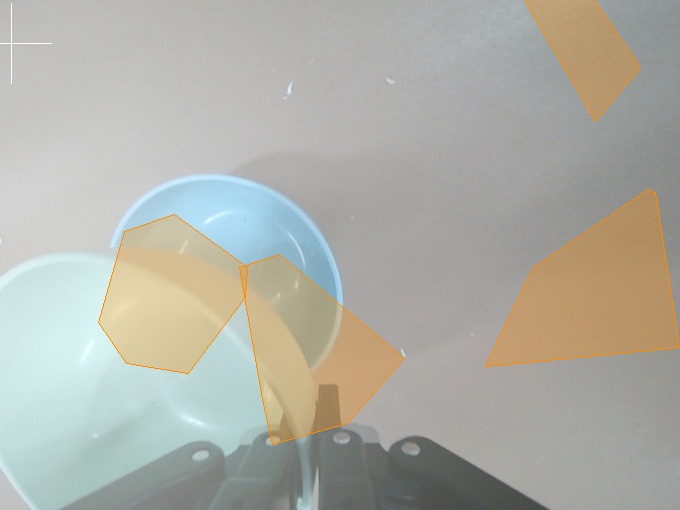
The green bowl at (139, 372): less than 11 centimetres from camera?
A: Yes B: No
B
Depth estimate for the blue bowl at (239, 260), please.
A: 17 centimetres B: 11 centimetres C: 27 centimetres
C
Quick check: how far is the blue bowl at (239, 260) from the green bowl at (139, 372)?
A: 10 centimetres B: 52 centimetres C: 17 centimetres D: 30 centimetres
A
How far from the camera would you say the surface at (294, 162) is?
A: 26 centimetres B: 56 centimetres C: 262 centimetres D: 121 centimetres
A
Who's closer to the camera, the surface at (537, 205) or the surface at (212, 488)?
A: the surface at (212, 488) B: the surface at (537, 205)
A
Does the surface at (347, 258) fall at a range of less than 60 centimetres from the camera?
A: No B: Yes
B
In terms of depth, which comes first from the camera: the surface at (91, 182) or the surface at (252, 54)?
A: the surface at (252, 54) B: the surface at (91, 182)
A
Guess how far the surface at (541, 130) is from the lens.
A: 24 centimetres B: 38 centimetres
A
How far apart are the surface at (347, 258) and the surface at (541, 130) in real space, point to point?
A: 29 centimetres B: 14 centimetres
B
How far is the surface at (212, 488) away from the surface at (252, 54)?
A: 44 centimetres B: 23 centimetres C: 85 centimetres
B
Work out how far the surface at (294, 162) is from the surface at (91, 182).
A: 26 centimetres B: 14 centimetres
B
